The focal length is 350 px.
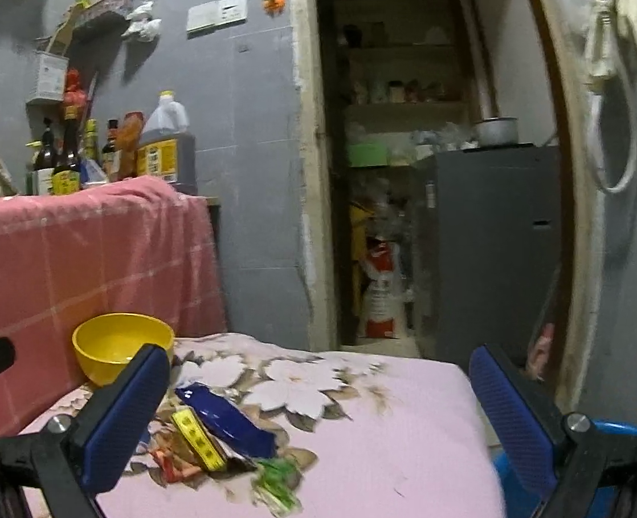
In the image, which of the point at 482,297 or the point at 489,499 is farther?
the point at 482,297

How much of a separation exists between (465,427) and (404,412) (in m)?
0.063

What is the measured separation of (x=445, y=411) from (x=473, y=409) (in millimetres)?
39

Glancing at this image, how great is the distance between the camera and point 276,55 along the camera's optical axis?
74.6 cm

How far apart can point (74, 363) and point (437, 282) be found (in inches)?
42.95

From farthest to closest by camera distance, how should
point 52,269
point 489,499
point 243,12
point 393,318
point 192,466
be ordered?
point 393,318 > point 243,12 > point 52,269 > point 192,466 > point 489,499

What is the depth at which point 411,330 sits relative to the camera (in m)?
1.722

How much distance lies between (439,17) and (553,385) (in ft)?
6.945

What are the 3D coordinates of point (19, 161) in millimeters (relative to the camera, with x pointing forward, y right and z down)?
(667, -816, -258)

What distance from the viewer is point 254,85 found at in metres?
0.765

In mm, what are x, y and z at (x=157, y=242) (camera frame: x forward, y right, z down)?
(545, -270, -26)

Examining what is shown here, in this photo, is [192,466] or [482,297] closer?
[192,466]

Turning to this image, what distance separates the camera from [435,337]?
1.212 metres

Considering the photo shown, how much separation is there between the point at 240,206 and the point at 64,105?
659mm

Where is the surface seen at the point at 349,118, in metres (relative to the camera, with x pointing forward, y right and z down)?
(1.982, 0.188, -0.842)

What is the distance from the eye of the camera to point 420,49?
70.78 inches

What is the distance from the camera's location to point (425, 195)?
49.32 inches

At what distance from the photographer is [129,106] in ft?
2.679

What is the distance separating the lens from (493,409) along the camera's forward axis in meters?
0.088

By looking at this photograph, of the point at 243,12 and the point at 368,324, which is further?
the point at 368,324

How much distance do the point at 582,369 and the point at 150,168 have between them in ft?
3.993

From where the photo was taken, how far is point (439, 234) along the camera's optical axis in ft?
3.681

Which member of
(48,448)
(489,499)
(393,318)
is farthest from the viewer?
(393,318)
